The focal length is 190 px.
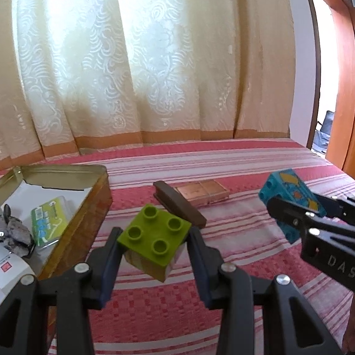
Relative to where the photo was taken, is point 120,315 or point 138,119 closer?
point 120,315

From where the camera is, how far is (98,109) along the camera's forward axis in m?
0.363

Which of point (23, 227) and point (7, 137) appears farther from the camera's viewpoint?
point (7, 137)

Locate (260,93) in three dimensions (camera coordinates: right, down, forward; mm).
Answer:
(243, -238, 462)

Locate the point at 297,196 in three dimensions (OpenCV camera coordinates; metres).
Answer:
(0.109, 0.016, 0.144)

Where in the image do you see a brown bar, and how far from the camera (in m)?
(182, 205), 0.221 m

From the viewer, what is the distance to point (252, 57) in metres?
0.384

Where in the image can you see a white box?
(3, 267)

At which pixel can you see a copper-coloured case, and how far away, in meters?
[203, 192], 0.261 meters

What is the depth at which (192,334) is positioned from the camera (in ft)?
0.362

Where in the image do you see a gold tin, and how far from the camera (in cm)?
(96,187), 20.0 cm

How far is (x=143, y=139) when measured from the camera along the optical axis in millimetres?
449

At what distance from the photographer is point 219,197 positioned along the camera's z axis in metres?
0.258

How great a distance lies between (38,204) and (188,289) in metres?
0.244

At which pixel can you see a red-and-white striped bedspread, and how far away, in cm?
(222, 171), 34.8 cm

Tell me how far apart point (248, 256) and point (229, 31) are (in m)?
0.467

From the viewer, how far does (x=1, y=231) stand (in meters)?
0.115

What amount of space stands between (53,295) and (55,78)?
1.397ft

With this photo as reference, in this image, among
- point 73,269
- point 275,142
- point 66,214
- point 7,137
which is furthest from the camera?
point 275,142

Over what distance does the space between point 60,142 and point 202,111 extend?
354mm

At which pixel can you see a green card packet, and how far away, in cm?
(50,224), 16.3 cm

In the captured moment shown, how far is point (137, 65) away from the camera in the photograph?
13.95 inches

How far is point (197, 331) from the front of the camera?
0.371 feet
